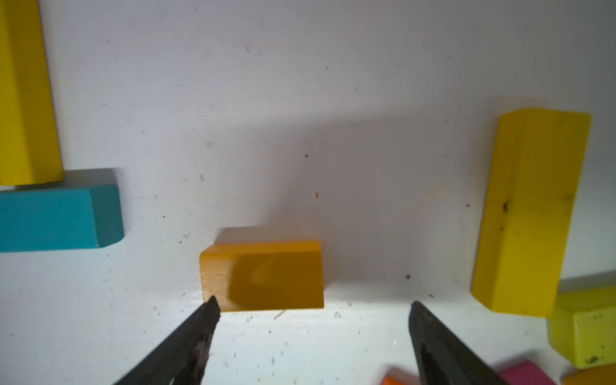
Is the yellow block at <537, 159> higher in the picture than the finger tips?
Yes.
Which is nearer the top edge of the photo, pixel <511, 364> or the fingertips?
The fingertips.
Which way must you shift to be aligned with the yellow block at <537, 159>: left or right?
Right.
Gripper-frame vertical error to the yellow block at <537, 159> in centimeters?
Up: 6 centimeters.
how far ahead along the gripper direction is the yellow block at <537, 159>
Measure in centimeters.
3 centimeters.
